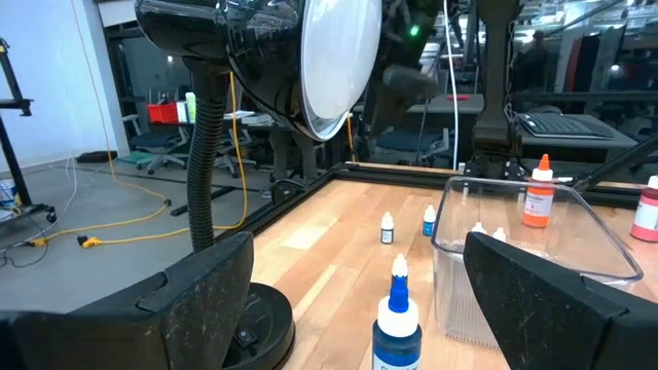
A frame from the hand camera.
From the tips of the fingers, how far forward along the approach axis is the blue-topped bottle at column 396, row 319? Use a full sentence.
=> Depth-wise, along the approach, the blue-topped bottle at column 396, row 319 lies in front of the fingers by 78 millimeters.
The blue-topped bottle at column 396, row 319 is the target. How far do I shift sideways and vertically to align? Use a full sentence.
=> The gripper is lined up with the blue-topped bottle at column 396, row 319 once it moves 31 millimeters to the right and 98 millimeters down.
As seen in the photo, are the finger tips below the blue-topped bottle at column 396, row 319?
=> No.
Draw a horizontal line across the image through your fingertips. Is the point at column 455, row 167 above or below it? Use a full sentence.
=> In the image, the point at column 455, row 167 is above the fingertips.
